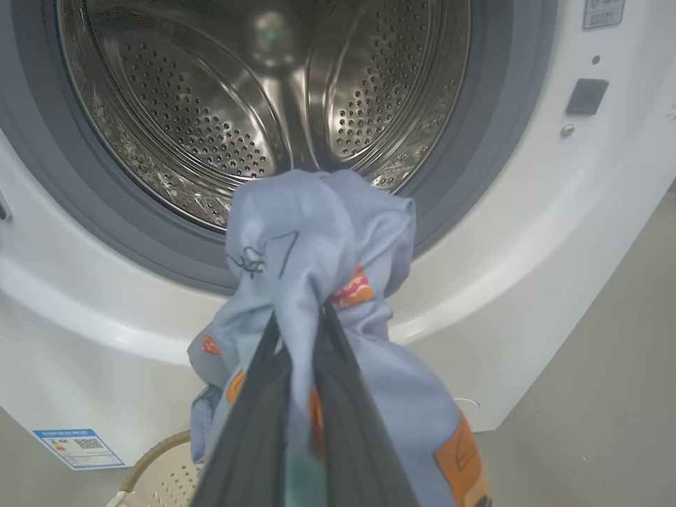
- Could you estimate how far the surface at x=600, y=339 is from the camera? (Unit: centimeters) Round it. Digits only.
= 66
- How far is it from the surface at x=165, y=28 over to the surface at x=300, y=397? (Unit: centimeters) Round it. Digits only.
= 52
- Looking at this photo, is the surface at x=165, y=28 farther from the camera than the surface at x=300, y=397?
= Yes
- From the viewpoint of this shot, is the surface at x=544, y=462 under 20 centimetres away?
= No
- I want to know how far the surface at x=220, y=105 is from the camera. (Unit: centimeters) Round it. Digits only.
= 48
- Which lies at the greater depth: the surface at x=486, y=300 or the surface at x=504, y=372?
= surface at x=504, y=372
